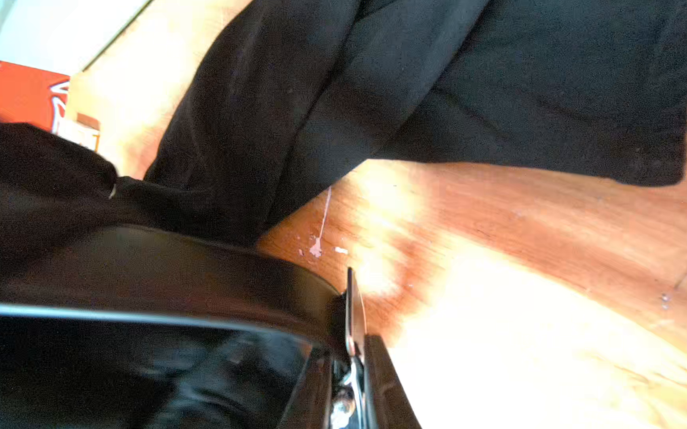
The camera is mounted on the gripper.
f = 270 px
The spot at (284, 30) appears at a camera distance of 0.18 meters.
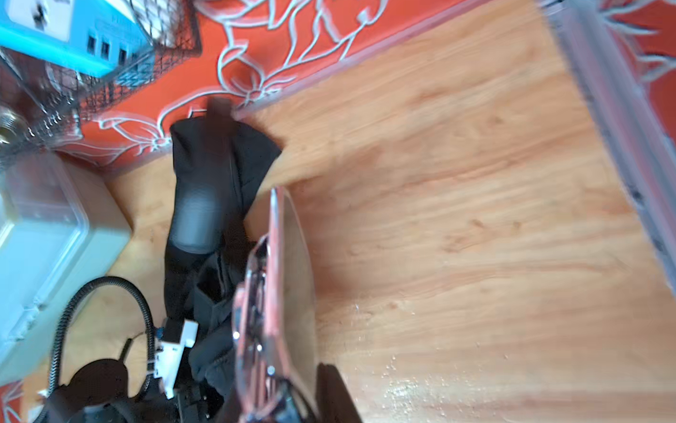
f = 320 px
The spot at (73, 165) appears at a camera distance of 0.57 meters.
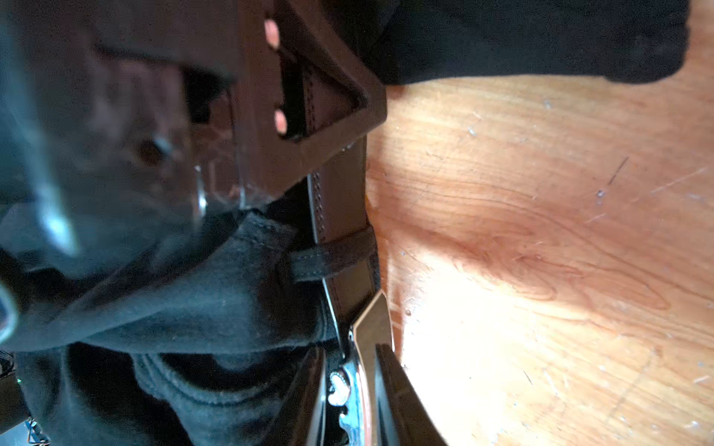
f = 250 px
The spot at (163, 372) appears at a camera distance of 0.11 meters.
